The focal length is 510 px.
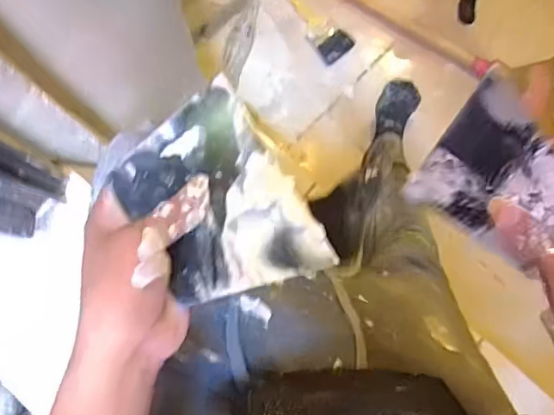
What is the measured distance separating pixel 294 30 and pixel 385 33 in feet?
0.698

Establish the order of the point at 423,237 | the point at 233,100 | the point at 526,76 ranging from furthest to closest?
the point at 526,76
the point at 423,237
the point at 233,100

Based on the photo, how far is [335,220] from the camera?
0.846 metres

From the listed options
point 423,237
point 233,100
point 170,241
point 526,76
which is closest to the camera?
point 170,241

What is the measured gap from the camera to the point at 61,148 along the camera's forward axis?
55.6 centimetres

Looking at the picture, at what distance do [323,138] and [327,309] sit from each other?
0.713 meters

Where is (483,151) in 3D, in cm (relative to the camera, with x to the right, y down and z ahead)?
(11.6, -3.2, 28.4)

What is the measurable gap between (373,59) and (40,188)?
2.867 feet

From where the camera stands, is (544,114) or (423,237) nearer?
(423,237)

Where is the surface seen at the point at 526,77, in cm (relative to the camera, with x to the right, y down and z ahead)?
(56.1, -29.2, 113.4)

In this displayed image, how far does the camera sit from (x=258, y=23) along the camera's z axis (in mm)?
1169

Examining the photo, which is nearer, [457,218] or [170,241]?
[170,241]

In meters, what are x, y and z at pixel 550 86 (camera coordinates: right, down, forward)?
(0.638, -0.282, 1.174)

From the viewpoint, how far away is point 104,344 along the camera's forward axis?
264mm

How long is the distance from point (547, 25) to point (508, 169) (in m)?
1.149

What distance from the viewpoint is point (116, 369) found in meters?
0.269

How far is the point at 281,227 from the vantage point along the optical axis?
0.313 metres

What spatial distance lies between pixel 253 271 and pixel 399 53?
3.373 feet

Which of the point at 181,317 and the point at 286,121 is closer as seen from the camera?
the point at 181,317

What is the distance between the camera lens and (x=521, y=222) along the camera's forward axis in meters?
0.285

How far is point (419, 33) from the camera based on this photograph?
1243mm

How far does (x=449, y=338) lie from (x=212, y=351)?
29.0 centimetres

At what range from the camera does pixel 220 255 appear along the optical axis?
0.307 m
